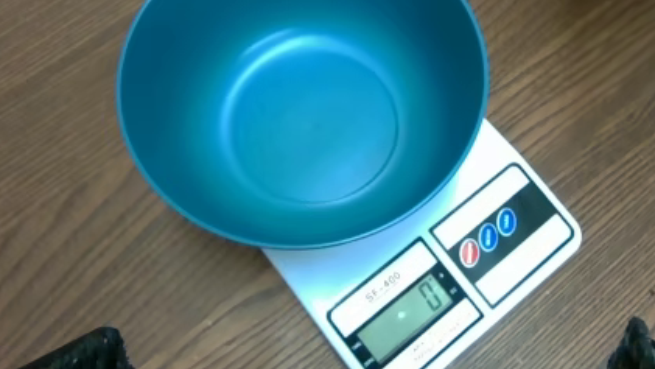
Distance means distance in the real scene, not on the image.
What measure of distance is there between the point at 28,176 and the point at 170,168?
0.145m

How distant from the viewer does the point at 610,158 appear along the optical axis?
30.7 cm

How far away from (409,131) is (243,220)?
103 millimetres

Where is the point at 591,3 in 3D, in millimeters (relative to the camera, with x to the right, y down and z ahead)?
(191, -131, 345)

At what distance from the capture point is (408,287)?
0.898 ft

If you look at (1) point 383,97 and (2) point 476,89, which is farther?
(1) point 383,97

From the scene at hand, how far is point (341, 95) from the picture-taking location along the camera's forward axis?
0.972 ft

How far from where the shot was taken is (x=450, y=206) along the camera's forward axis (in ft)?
0.931

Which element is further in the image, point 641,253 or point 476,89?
point 641,253

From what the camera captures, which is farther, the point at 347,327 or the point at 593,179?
the point at 593,179

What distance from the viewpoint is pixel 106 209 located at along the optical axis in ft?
1.062

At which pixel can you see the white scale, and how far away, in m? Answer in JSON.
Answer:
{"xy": [501, 234], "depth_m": 0.280}

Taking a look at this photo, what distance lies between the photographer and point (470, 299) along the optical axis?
0.892 feet

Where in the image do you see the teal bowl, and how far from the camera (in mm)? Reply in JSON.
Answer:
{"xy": [305, 69], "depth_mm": 302}

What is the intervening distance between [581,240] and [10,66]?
1.276 feet

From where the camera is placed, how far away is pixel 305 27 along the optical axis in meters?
0.300

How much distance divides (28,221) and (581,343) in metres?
0.336

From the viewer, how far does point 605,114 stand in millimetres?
317

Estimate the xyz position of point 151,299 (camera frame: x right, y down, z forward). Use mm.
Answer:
(-101, 66, 303)
